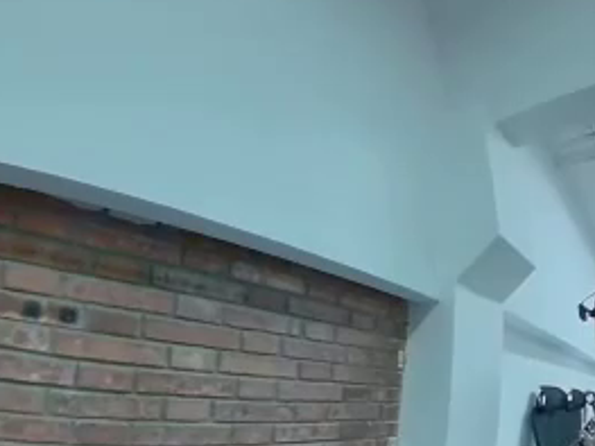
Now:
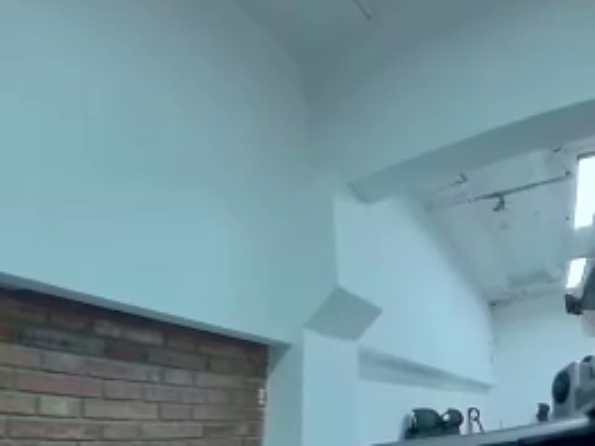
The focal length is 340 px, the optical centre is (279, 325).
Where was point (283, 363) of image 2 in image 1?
[427, 323]
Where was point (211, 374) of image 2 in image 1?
[353, 330]
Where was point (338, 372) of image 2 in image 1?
[485, 336]
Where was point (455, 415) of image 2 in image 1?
[578, 397]
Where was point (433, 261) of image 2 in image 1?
[563, 222]
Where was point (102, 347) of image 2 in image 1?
[241, 293]
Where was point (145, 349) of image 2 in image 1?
[286, 298]
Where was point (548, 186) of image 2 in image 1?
out of view
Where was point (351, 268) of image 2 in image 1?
[507, 216]
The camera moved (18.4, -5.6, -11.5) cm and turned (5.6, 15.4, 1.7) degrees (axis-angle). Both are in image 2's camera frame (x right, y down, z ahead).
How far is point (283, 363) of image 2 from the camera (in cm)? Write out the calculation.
Same point in image 1: (427, 323)
Lens distortion: too large to triangulate
Estimated depth ≈ 132.8 cm
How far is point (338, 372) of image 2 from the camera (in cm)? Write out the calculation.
Same point in image 1: (485, 336)
Lens distortion: too large to triangulate
Estimated depth ≈ 143.1 cm
